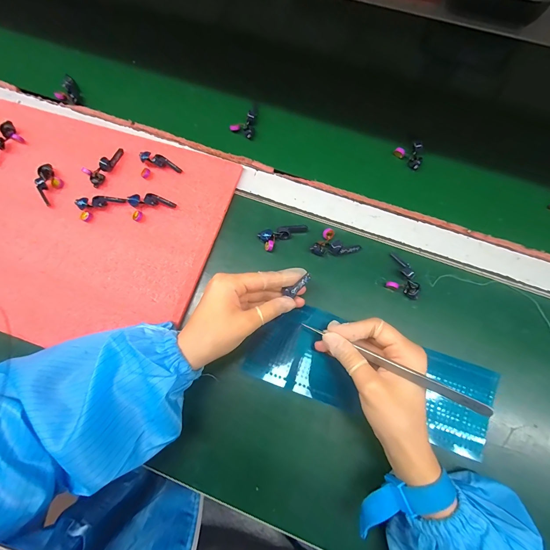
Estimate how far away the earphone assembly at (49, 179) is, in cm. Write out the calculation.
Edges: (47, 163), (48, 206)
Actual size across the view ≈ 5.1 cm
Apparent size = √((48 − 47)² + (206 − 163)²) = 43 px
Focal length ≈ 300 px
Distance from the camera = focal length × actual size ÷ apparent size = 300 × 5.1 ÷ 43 = 35.6 cm
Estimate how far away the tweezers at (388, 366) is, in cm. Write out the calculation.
Edges: (302, 324), (492, 413)
Actual size across the view ≈ 17.3 cm
Apparent size = √((492 − 302)² + (413 − 324)²) = 210 px
Distance from the camera = focal length × actual size ÷ apparent size = 300 × 17.3 ÷ 210 = 24.7 cm
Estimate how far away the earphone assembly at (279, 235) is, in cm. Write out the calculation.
Edges: (265, 249), (307, 226)
Actual size across the view ≈ 5.5 cm
Apparent size = √((307 − 265)² + (249 − 226)²) = 48 px
Distance from the camera = focal length × actual size ÷ apparent size = 300 × 5.5 ÷ 48 = 34.4 cm
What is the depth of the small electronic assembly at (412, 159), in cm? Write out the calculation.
Edges: (393, 153), (422, 153)
Actual size across the view ≈ 3.5 cm
Apparent size = 422 − 393 = 29 px
Distance from the camera = focal length × actual size ÷ apparent size = 300 × 3.5 ÷ 29 = 36.2 cm
